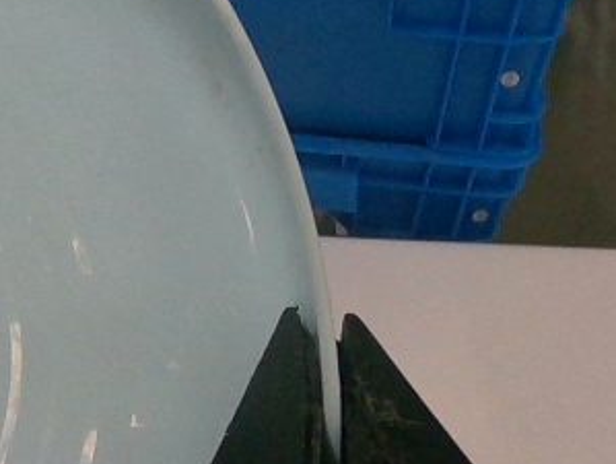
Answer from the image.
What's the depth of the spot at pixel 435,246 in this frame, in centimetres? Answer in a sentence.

The estimated depth of the spot at pixel 435,246 from the camera is 51.8 cm.

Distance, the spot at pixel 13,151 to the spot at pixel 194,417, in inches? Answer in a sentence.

Between the spot at pixel 13,151 and the spot at pixel 194,417, the distance is 1.9 in.

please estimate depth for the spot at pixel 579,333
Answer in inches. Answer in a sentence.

From where the picture was taken, the spot at pixel 579,333 is about 19.1 in away.

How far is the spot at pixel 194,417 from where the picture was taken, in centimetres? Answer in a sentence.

Measured from the camera, the spot at pixel 194,417 is 11.0 cm away.

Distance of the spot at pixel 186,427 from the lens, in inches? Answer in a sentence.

The spot at pixel 186,427 lies at roughly 4.3 in from the camera.

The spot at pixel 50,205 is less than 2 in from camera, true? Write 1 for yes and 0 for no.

0

